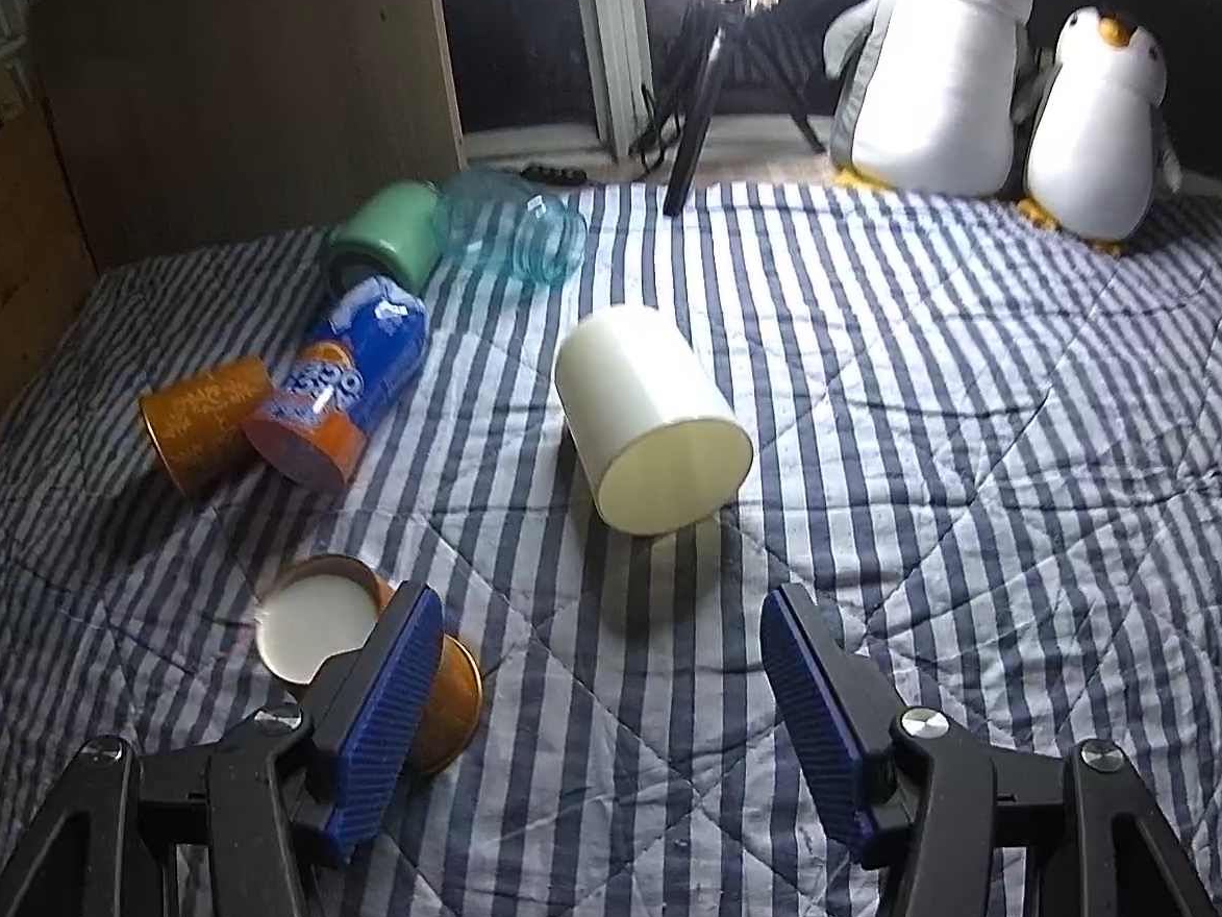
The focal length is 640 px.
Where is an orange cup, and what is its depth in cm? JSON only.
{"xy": [206, 420], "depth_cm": 34.6}
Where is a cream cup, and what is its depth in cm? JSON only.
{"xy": [649, 425], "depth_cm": 27.1}
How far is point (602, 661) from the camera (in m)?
0.276
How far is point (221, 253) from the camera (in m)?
0.604
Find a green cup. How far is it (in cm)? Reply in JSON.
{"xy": [383, 238], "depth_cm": 43.6}
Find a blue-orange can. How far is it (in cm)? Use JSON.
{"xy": [342, 394], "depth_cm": 34.4}
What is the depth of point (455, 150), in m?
0.547
